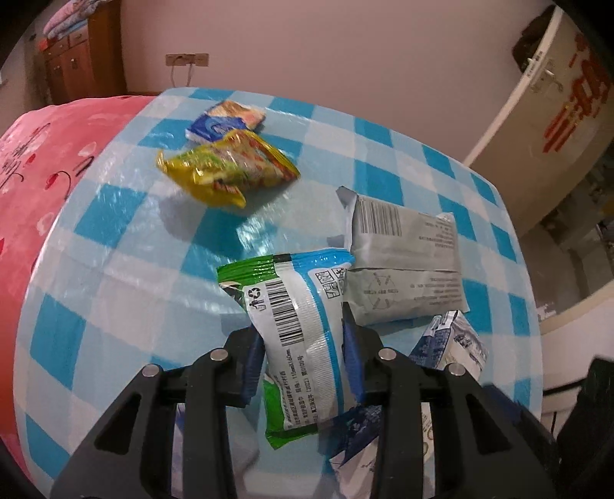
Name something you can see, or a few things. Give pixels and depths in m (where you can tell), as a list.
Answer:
- yellow-green packet [226,169]: 0.142 m
- chequered table [114,238]: 0.134 m
- blue-and-orange packet [226,119]: 0.205 m
- wooden dresser [77,65]
- blue-and-white carton [456,341]: 0.123 m
- grey packet [406,264]: 0.147 m

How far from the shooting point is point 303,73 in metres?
1.01

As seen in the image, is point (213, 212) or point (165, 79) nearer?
point (213, 212)

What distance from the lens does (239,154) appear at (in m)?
0.16

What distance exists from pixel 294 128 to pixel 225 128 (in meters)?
0.08

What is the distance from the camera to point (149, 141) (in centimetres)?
18.7

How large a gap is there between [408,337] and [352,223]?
9.4cm

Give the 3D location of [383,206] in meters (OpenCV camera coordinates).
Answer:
(0.056, -0.030, 0.155)

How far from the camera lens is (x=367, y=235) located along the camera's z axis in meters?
0.14

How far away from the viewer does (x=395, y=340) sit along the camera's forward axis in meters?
0.15

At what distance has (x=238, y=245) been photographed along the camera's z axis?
0.16m

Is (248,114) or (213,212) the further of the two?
(248,114)

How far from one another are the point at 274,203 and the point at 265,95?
199mm

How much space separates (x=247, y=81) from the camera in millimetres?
1097

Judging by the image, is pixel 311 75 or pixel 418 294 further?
pixel 311 75

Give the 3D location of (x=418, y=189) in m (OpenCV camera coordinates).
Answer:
(0.132, -0.070, 0.242)

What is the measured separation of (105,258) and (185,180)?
3.31 inches

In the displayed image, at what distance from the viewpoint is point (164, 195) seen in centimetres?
16.2
